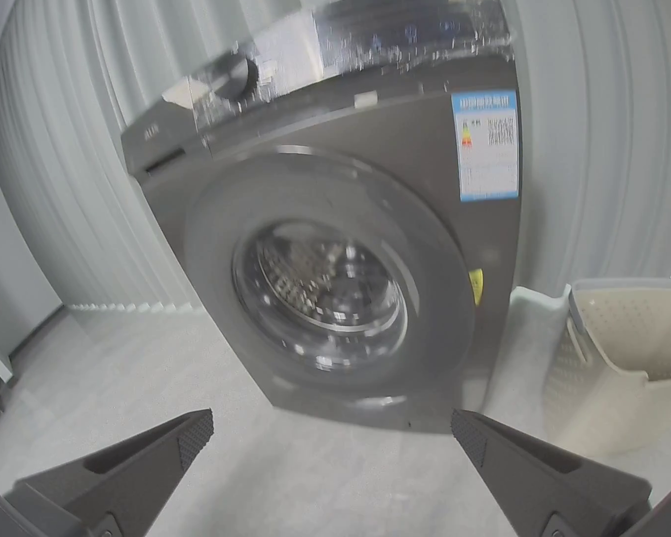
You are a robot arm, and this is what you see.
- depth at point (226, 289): 19 inches
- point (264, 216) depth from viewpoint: 14 inches
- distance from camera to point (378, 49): 8 inches
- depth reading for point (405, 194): 11 inches
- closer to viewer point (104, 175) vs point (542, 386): point (542, 386)
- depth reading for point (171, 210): 16 inches
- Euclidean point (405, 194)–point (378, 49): 6 inches
